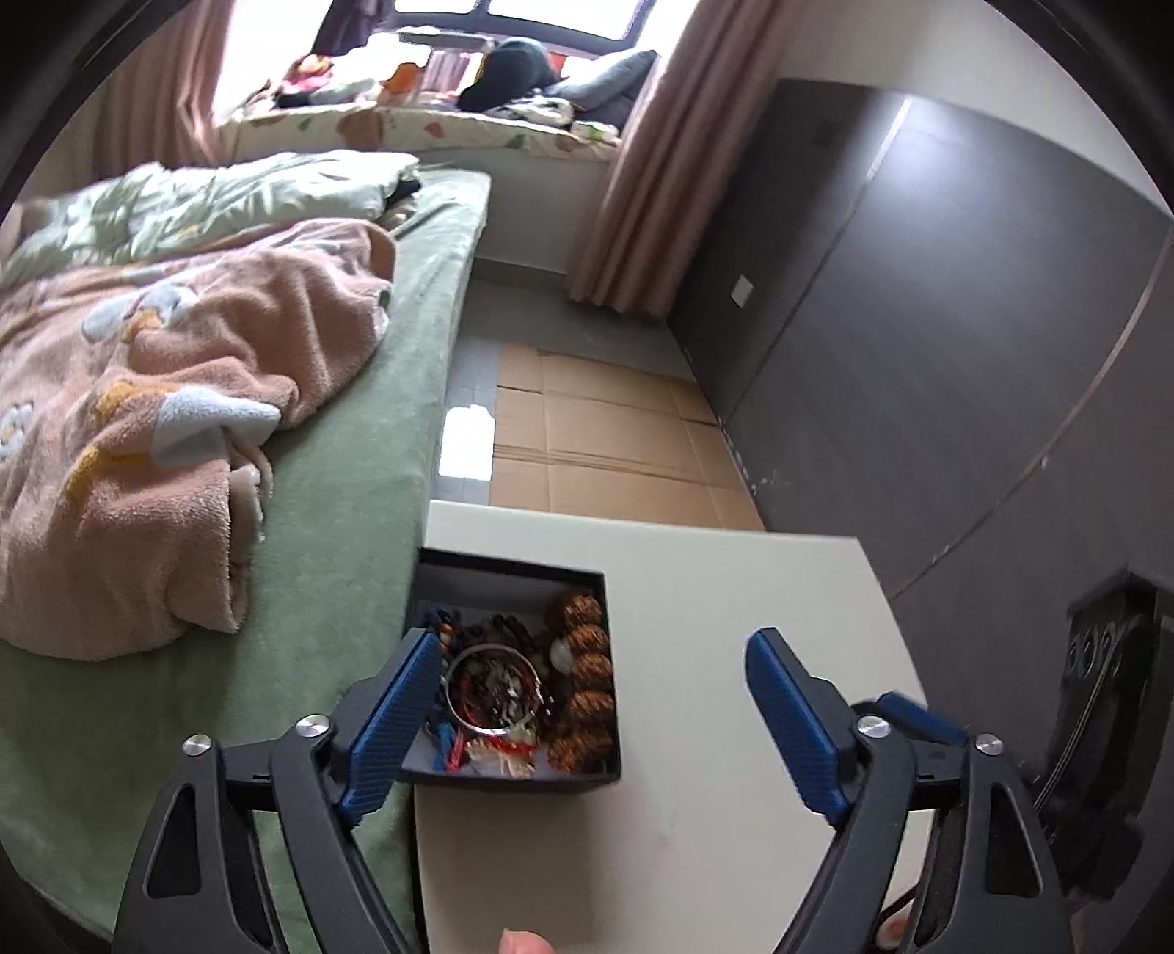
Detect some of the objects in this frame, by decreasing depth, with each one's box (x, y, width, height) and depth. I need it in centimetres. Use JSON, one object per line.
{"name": "flattened cardboard box", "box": [490, 345, 273, 186], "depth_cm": 112.6}
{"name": "black open box", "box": [399, 548, 222, 245], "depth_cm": 24.6}

